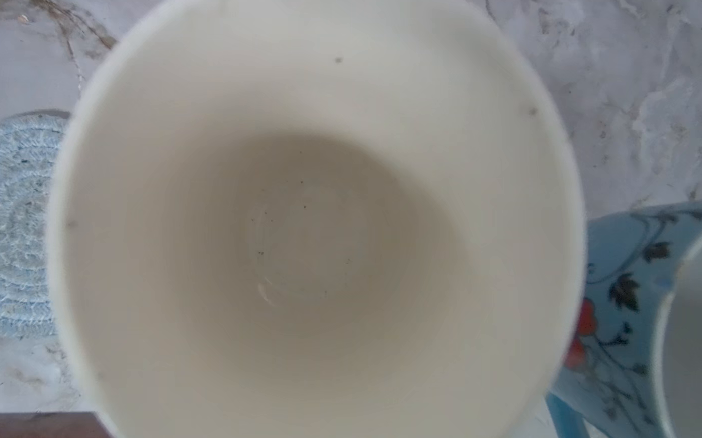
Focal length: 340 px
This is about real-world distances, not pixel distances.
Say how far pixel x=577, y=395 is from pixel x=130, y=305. 5.4 inches
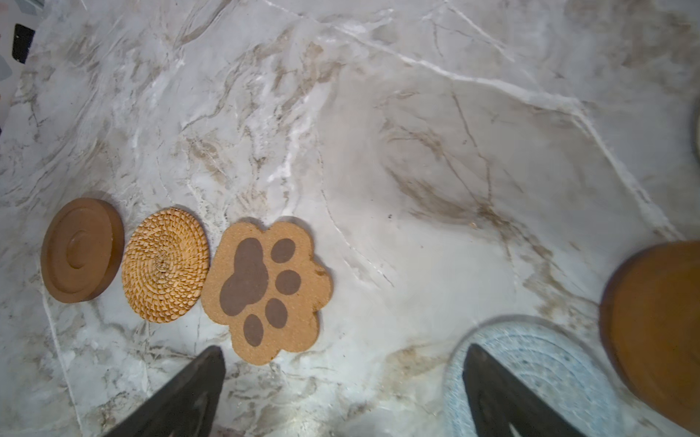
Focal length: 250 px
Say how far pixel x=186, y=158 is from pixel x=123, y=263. 4.9 inches
